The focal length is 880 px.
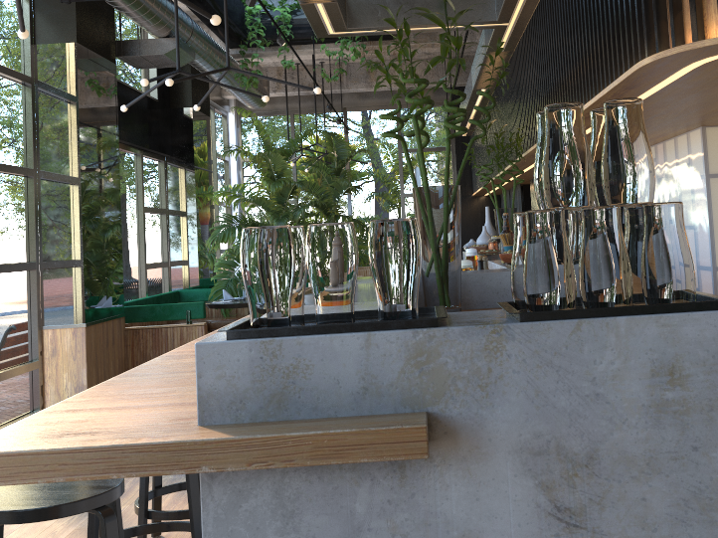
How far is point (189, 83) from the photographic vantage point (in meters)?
11.9

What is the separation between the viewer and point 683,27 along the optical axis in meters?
3.35

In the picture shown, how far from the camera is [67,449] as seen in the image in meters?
1.59

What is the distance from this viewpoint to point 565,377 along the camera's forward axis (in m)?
1.64

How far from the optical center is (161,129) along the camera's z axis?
37.9ft

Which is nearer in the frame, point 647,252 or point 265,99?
point 647,252

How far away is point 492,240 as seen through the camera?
23.5ft

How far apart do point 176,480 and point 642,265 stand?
4.37 meters

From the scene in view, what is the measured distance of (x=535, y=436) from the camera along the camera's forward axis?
64.9 inches

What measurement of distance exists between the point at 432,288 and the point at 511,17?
126 centimetres

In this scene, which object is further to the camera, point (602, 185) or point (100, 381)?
point (100, 381)

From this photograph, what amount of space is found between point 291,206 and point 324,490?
34.3 feet

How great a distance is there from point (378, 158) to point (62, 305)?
8.82 meters

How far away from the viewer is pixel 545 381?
1643 millimetres

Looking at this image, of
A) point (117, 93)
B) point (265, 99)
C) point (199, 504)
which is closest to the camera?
point (199, 504)

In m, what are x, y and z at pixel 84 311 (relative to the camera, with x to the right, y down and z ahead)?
(-2.39, 0.36, 8.06)

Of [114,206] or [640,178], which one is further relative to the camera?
[114,206]

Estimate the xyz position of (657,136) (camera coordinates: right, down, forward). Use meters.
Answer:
(2.29, -1.01, 6.55)

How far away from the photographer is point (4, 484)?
5.24 ft

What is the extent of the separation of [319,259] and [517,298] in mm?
421

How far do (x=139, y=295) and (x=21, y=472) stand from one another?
9605 mm

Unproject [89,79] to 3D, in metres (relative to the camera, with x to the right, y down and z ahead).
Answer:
(-2.48, -1.76, 8.28)

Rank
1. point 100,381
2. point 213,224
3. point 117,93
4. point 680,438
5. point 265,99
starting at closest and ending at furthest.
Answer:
point 680,438 < point 265,99 < point 100,381 < point 117,93 < point 213,224
